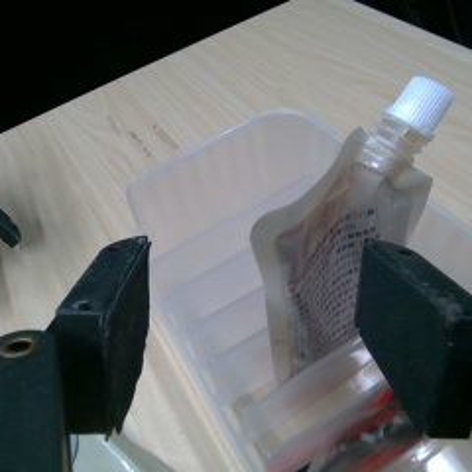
**Question:** How far should the jaws open to grab the white ribbed cap near <421, 103>? (Unit: mm) Digits only.
**Answer:** 15

**Question:** Depth estimate for the white ribbed cap near <421, 103>, please. (Unit: mm) Digits only.
**Answer:** 150

**Question:** If you stretched a string from the container near <199, 199> straight to the white ribbed cap near <421, 103>, how long would it be? (Unit: mm) Digits only.
**Answer:** 163

**Question:** distance camera the container near <199, 199>
(Unit: mm) Digits only.
**Answer:** 288

